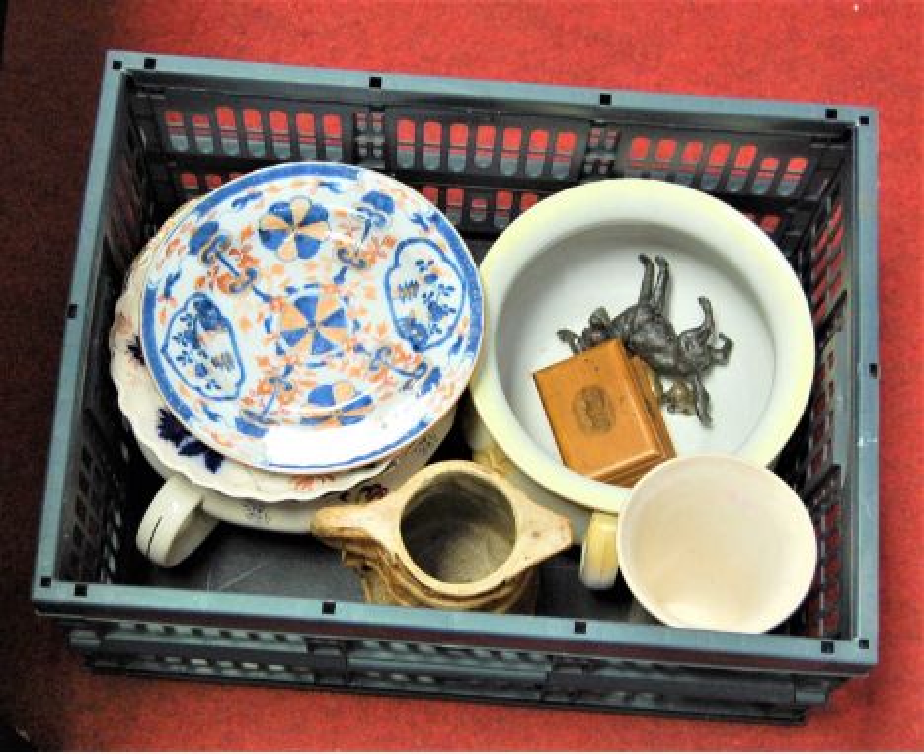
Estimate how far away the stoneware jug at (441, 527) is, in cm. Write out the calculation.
Endpoints: (311, 528), (572, 540)
Real size ≈ 13.6 cm
Apparent size = √((572 - 311)² + (540 - 528)²) = 261 px
Focal length ≈ 1490 px
Distance = focal length × real size / apparent size = 1490 × 13.6 / 261 = 77.6 cm
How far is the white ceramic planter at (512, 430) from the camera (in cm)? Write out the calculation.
Endpoints: (606, 179), (606, 590)
Real size ≈ 23.7 cm
Apparent size = 590 - 179 = 411 px
Distance = focal length × real size / apparent size = 1490 × 23.7 / 411 = 85.9 cm
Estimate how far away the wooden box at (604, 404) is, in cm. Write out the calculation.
Endpoints: (582, 352), (630, 487)
Real size ≈ 7.9 cm
Apparent size = √((630 - 582)² + (487 - 352)²) = 143 px
Distance = focal length × real size / apparent size = 1490 × 7.9 / 143 = 82.3 cm
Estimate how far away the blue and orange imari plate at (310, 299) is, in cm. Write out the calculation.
Endpoints: (139, 316), (483, 316)
Real size ≈ 19.7 cm
Apparent size = 483 - 139 = 344 px
Distance = focal length × real size / apparent size = 1490 × 19.7 / 344 = 85.3 cm
